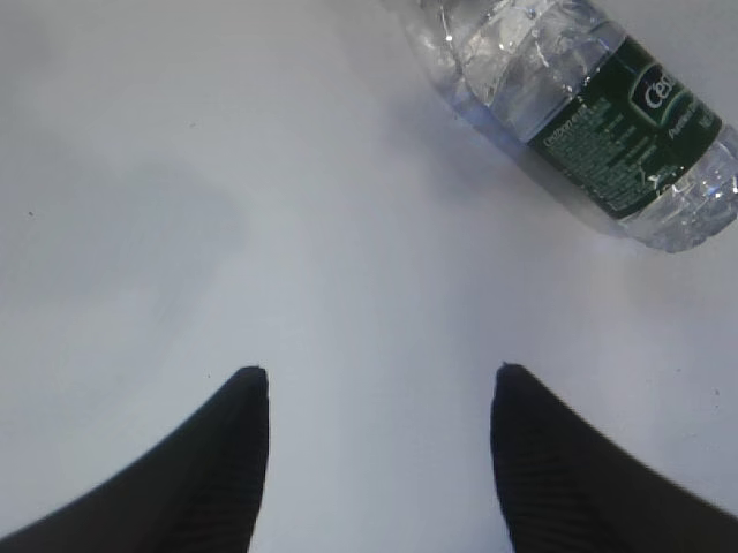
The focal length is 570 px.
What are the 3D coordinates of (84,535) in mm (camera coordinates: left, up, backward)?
(32, -31, -64)

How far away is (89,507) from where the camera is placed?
0.231ft

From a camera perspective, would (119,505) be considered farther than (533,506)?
No

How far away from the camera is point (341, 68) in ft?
0.923

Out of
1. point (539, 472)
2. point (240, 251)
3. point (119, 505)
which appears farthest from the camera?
point (240, 251)

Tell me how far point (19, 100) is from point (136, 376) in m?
0.147

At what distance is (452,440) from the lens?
28.4 centimetres

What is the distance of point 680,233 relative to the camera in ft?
0.798

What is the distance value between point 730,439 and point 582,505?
0.269 metres

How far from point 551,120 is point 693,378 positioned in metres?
0.152

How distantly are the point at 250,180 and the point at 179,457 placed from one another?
0.695 feet

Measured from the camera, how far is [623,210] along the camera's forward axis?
0.246 meters

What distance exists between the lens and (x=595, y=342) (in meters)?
0.284

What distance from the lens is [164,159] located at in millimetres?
281

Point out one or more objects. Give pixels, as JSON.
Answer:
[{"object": "water bottle", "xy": [588, 128]}]

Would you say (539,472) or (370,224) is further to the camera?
(370,224)

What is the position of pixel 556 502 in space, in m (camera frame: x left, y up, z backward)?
(-0.027, -0.036, -0.084)

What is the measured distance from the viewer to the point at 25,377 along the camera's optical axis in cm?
28.2
